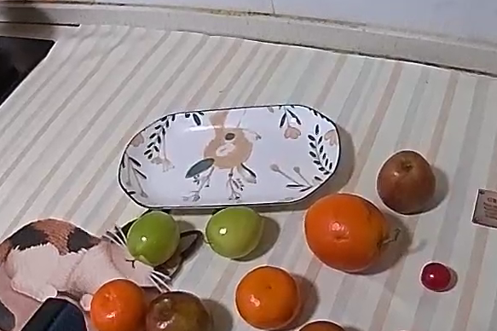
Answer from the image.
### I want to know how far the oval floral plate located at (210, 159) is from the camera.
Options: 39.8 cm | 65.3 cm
65.3 cm

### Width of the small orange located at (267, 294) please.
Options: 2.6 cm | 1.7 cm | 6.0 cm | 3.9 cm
6.0 cm

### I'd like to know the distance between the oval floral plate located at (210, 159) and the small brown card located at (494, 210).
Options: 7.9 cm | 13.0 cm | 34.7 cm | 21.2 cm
34.7 cm

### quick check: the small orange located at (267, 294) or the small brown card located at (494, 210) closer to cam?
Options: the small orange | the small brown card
the small orange

